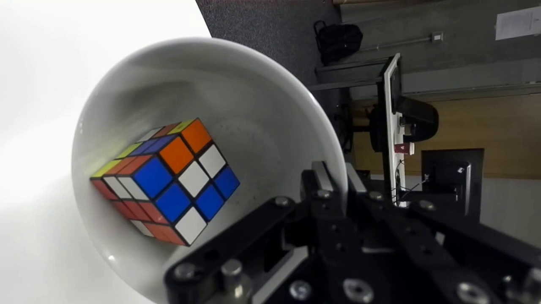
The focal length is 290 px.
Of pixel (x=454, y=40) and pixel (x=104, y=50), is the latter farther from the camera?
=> No
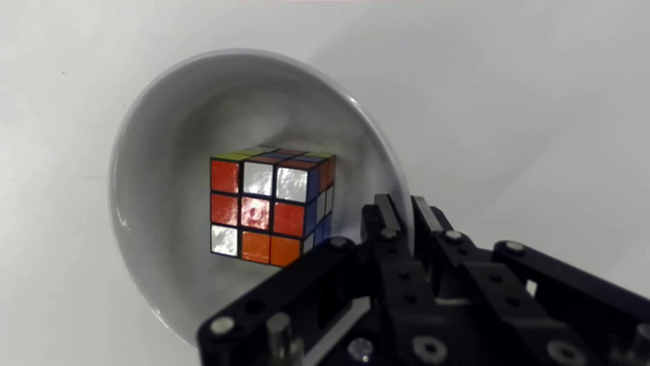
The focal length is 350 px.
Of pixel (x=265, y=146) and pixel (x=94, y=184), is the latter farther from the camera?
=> Yes
